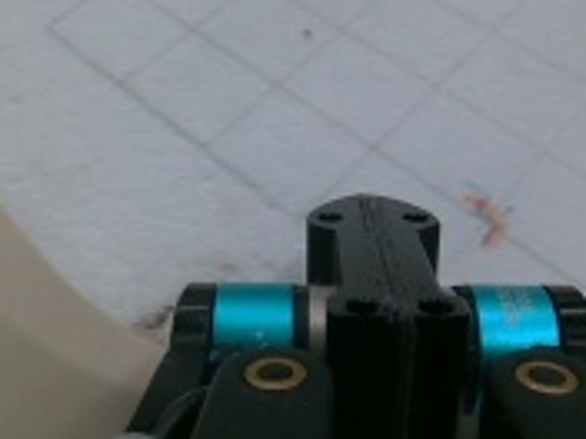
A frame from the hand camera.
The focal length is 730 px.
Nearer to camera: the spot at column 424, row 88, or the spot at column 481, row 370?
spot at column 481, row 370
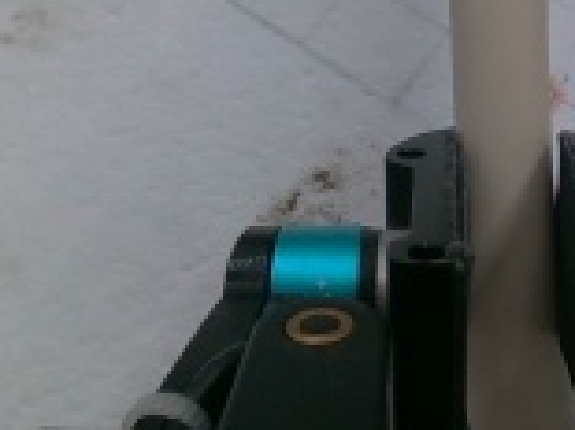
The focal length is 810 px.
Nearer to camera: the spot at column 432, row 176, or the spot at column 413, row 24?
spot at column 432, row 176
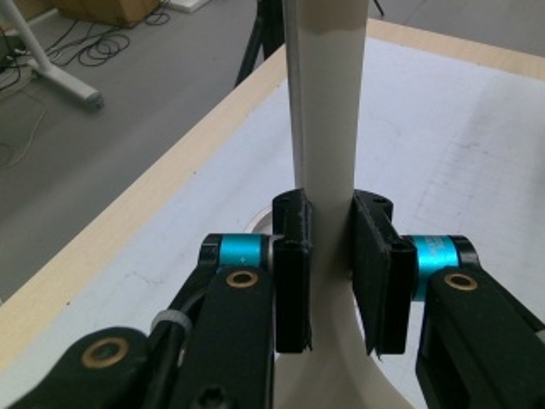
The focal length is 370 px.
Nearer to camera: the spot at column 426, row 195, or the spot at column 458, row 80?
spot at column 426, row 195
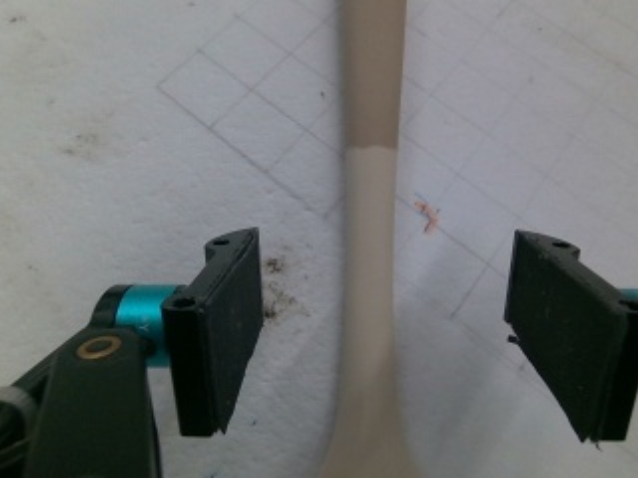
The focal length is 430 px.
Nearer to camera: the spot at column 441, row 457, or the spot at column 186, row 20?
spot at column 441, row 457
